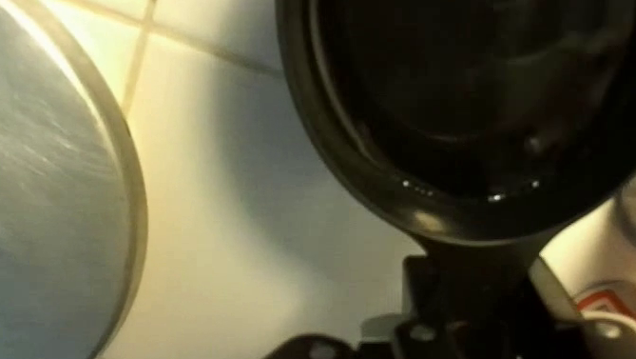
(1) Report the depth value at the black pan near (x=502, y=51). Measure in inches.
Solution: 6.6 in.
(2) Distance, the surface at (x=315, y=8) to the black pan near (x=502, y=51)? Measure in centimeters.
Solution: 4.7 cm.
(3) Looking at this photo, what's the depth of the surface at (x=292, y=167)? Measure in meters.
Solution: 0.214 m.
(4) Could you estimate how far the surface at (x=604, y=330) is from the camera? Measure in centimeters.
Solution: 12.3 cm.
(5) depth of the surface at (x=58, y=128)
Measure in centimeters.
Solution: 18.5 cm.
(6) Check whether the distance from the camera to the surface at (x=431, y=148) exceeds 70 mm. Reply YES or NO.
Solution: YES.
